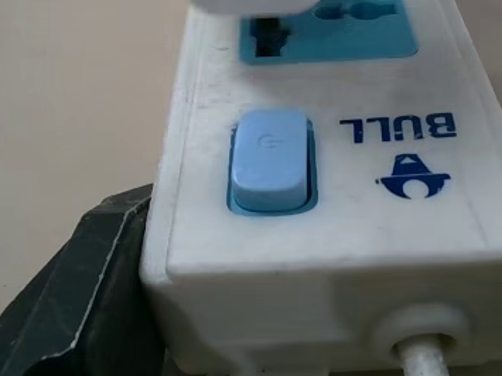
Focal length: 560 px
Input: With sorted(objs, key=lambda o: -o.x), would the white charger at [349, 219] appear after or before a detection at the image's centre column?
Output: Before
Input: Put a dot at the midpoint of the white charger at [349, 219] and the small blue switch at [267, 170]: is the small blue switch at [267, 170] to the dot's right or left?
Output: Left
